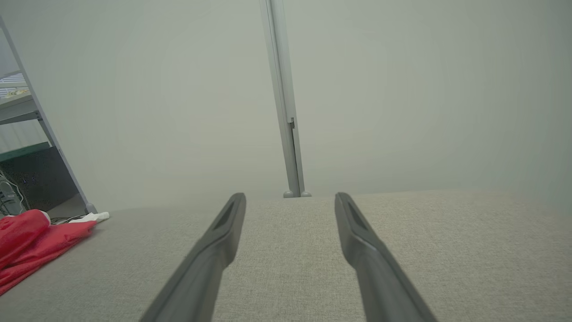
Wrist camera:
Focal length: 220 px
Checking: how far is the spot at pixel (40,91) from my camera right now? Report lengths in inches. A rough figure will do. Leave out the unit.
31
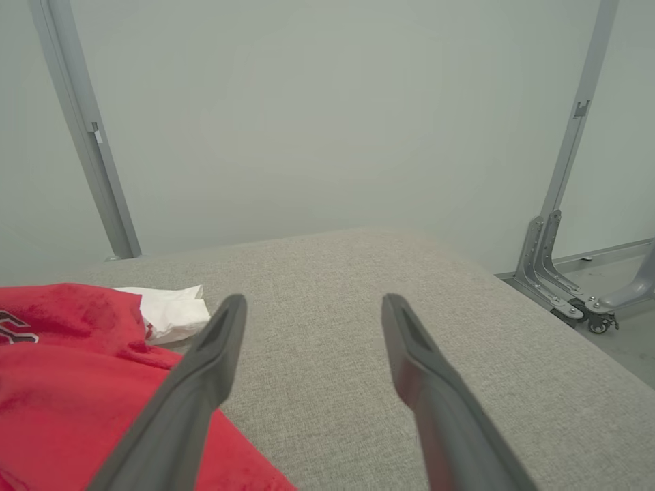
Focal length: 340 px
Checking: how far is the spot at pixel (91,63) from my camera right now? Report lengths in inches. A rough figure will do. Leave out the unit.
22
